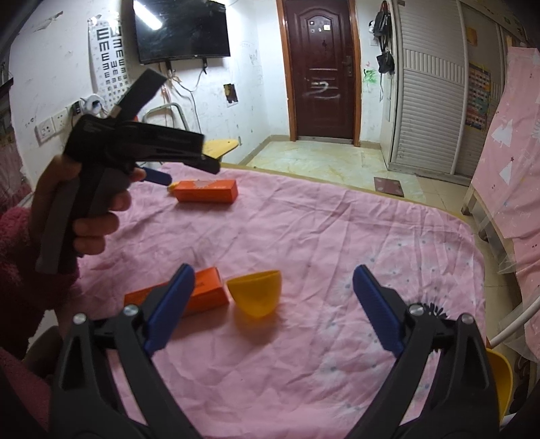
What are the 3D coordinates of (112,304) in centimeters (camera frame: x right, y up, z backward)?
(-16.6, -9.4, -15.0)

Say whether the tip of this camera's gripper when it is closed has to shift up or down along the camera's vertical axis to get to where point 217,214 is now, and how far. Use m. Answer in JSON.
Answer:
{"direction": "up", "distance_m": 0.035}

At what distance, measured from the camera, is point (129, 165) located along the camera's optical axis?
151 millimetres

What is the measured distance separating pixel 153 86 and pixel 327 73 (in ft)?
8.290

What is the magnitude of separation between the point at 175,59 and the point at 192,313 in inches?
56.08

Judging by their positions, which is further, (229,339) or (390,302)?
(229,339)

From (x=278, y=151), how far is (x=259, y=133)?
12.76 inches

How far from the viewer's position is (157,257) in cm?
20.3

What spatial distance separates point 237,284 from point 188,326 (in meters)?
0.061

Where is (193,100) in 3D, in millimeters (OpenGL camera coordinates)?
(-575, 808, -1250)

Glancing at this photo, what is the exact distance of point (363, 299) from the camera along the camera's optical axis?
97 mm

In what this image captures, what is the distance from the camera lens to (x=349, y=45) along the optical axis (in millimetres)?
1696

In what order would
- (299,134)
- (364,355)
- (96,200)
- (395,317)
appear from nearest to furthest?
1. (395,317)
2. (364,355)
3. (96,200)
4. (299,134)

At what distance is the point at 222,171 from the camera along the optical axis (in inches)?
13.39

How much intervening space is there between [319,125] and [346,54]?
3.302ft

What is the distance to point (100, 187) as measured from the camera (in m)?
0.135

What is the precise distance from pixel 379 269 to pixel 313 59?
2.622 meters

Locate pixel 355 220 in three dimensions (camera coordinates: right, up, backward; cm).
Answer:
(9.2, -0.8, -22.0)

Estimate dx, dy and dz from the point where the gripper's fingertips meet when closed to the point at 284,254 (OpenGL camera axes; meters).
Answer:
(0.009, -0.003, -0.066)

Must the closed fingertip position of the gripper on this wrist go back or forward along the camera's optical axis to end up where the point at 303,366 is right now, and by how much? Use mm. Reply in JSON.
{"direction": "back", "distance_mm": 18}

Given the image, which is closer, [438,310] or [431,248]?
[438,310]

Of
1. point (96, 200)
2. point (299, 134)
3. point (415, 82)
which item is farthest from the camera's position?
point (299, 134)

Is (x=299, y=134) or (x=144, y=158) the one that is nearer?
(x=144, y=158)

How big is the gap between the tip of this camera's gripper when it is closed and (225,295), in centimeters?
5.3

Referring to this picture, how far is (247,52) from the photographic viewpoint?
1.765 m

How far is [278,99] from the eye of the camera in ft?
7.744

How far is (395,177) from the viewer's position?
1.732 meters
